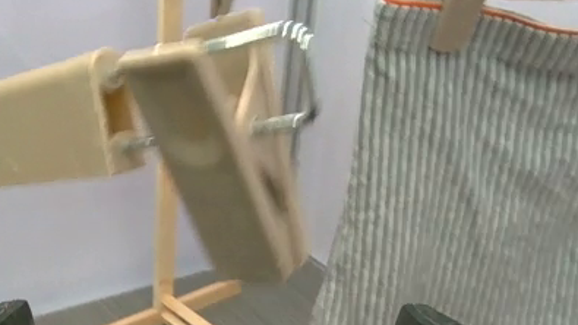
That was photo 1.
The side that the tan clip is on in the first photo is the left.
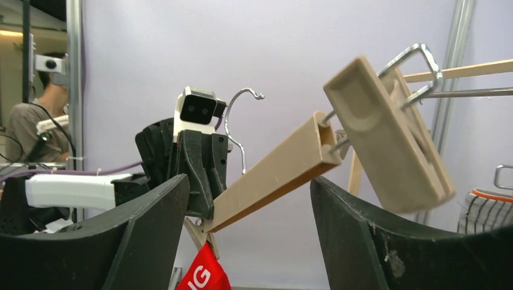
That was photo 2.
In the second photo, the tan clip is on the right.
